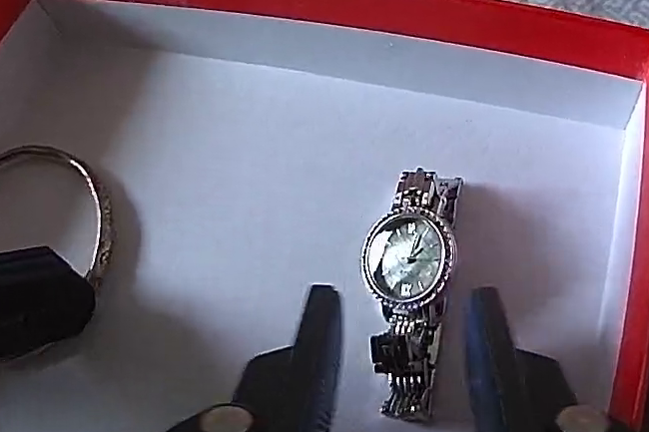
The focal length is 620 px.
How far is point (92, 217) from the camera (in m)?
0.159
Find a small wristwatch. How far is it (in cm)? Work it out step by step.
Pixel: (407, 257)
Opposite edges: (383, 412), (423, 169)
Apparent size = √((423 − 383)² + (412 − 169)²) = 246 px
Real size ≈ 5.8 cm
Distance = focal length × real size / apparent size = 620 × 5.8 / 246 = 14.6 cm
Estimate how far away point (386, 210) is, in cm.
15.1
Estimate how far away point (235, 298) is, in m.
0.144
